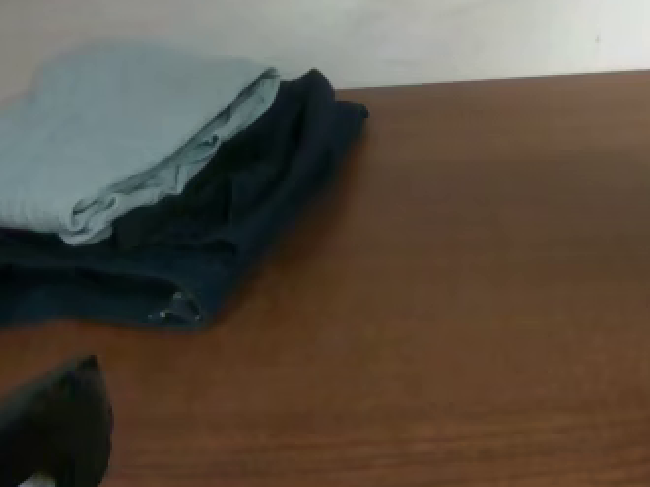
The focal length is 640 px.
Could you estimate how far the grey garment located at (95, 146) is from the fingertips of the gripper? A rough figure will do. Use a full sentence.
From the end effector fingertips to the grey garment located at (95, 146) it is 15 in.
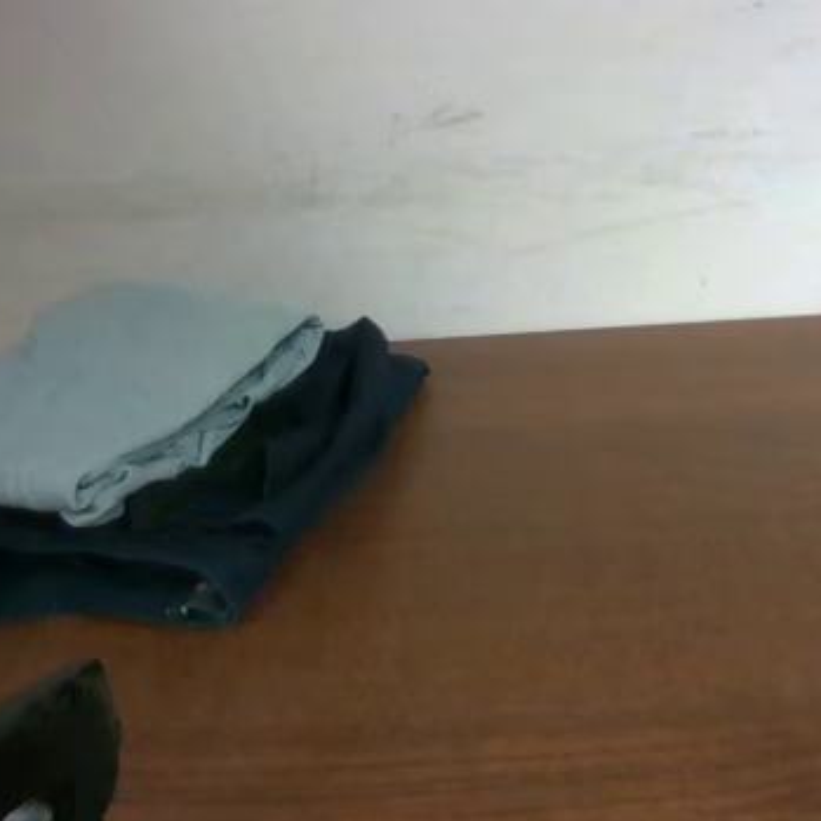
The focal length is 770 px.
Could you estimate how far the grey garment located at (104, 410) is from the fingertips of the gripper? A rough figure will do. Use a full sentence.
From the end effector fingertips to the grey garment located at (104, 410) it is 15 in.
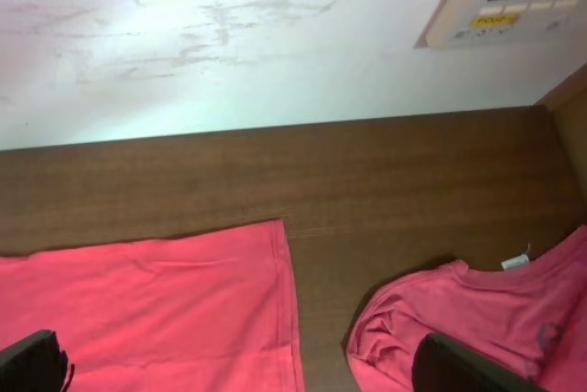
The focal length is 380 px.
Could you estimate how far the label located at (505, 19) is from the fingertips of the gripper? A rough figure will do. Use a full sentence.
From the end effector fingertips to the label located at (505, 19) it is 15 in.
